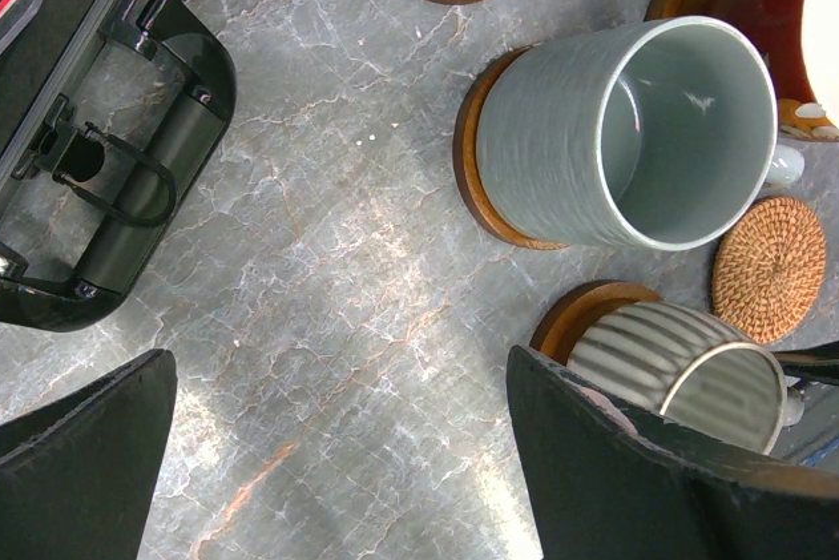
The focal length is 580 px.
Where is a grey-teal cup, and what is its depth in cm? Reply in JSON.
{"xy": [628, 127], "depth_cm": 30.8}
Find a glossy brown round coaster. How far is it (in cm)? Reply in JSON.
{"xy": [467, 176], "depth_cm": 29.4}
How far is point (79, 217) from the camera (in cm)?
25.3
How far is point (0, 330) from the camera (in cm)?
25.3
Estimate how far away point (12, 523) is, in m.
0.075
